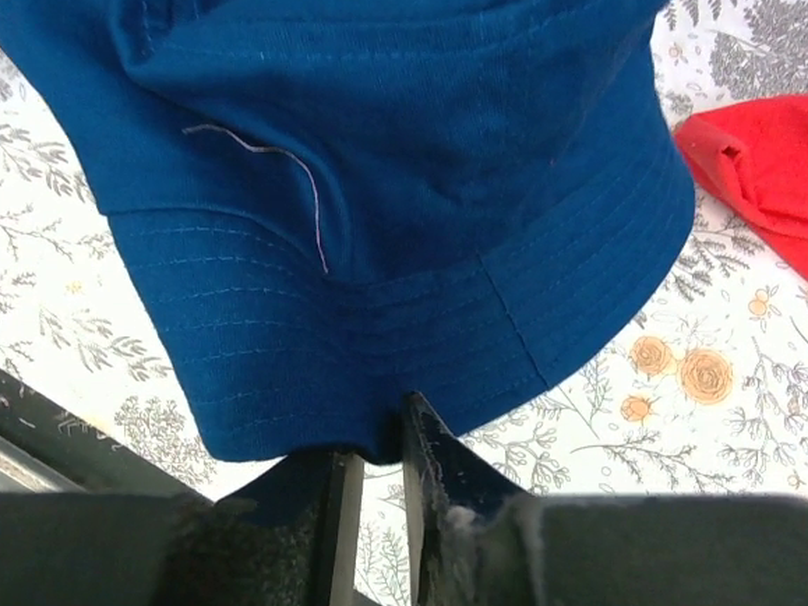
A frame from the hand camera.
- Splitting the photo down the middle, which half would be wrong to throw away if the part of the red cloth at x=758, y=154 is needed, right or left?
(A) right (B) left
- A
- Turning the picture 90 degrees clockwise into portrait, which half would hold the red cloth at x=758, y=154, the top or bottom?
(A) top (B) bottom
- B
